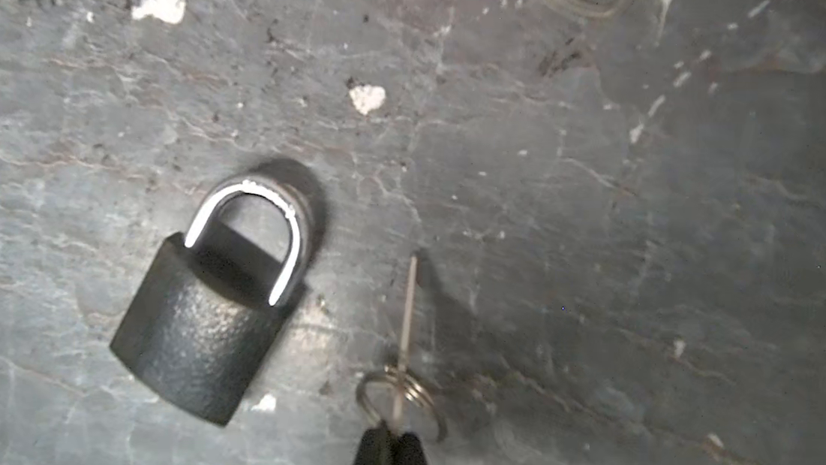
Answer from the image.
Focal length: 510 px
Is the dark padlock more than 6 centimetres wide from edge to edge? Answer: Nope.
Right or left: which way would the dark padlock need to move to be horizontally centred in the frame? Answer: Right.
